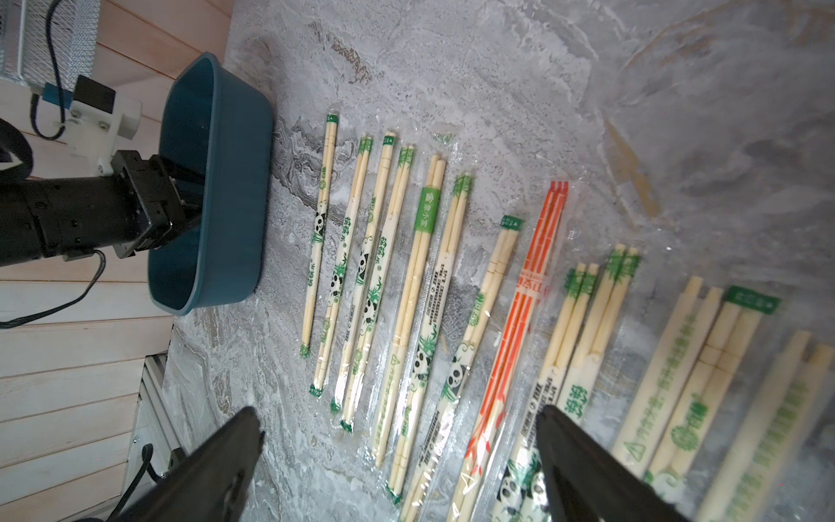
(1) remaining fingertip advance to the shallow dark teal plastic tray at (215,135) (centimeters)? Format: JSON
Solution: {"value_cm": 21}
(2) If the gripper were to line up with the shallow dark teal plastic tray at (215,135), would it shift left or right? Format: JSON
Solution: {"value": "left"}
